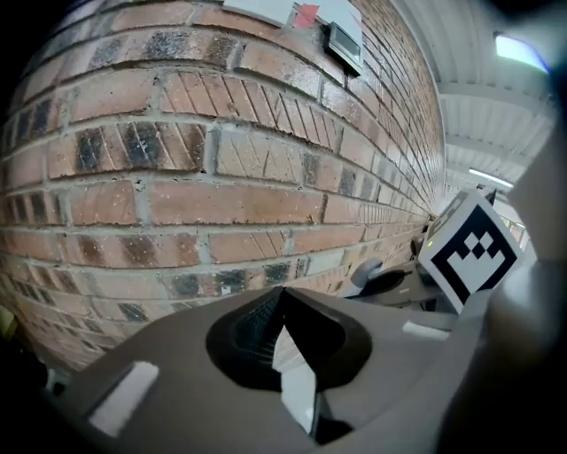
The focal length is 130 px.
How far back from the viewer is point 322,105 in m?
0.15

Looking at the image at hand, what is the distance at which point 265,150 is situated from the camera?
14.8cm

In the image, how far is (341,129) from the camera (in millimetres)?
184

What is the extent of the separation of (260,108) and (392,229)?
627mm

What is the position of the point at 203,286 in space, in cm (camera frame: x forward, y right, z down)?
(17.4, -12.2, 9.3)

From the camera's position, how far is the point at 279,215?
19.2 centimetres

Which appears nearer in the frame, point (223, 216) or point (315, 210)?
point (223, 216)

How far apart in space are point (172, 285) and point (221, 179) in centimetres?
16.4

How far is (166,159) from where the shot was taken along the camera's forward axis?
10.1 centimetres

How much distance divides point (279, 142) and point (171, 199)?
14.3cm

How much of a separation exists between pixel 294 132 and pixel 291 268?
0.734ft

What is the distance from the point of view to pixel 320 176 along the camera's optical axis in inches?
7.89

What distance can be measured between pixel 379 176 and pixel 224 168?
0.35m

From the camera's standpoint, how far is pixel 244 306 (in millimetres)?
71

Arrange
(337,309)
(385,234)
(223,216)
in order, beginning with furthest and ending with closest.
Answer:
(385,234) > (223,216) > (337,309)

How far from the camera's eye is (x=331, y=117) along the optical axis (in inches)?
6.61

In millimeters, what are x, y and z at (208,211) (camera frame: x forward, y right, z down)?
(144, -89, -17)

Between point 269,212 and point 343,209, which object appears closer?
point 269,212

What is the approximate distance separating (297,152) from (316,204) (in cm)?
8.9

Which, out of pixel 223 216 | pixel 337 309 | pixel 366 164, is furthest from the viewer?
pixel 366 164

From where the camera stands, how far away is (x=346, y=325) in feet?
0.17

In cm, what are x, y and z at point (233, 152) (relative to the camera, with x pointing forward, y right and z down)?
(13.2, -5.7, -8.2)

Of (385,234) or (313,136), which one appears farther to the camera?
(385,234)
